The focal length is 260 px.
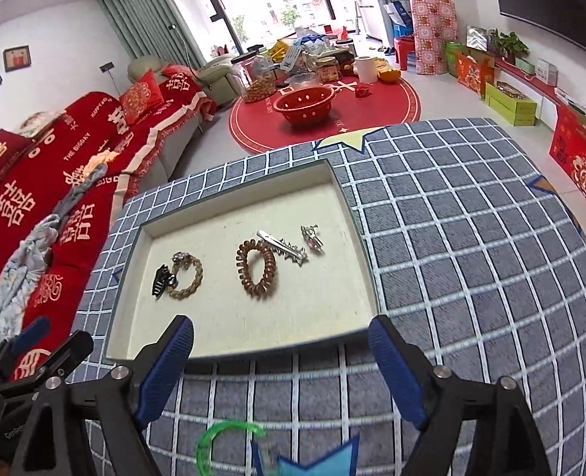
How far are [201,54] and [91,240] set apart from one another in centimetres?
286.3

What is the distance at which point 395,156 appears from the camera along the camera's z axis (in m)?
0.330

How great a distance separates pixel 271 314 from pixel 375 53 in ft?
11.468

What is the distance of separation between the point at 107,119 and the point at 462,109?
262.4 cm

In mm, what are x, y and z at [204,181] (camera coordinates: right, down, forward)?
(-157, -102, 436)

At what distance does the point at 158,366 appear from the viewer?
0.072 metres

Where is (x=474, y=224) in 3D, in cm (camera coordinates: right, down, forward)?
(19.5, -1.7, 22.9)

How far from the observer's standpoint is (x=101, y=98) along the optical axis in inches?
60.11

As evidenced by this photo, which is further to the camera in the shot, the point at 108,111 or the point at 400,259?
the point at 108,111

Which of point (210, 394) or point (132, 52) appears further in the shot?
point (132, 52)

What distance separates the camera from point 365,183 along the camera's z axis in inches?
12.31

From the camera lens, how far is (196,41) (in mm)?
2376

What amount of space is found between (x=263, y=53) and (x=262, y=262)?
1219 mm

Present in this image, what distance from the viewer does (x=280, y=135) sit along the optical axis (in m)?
0.713

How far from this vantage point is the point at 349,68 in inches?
36.18

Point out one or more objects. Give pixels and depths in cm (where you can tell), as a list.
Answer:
- braided tan hair tie [199, 273]
- shallow cream tray [245, 325]: 23.3 cm
- green bangle [205, 454]
- brown spiral hair tie [242, 269]
- small sparkly pin [313, 237]: 27.2 cm
- silver clip [283, 247]: 27.3 cm

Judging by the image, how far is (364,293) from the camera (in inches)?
8.79

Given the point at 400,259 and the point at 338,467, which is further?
the point at 400,259
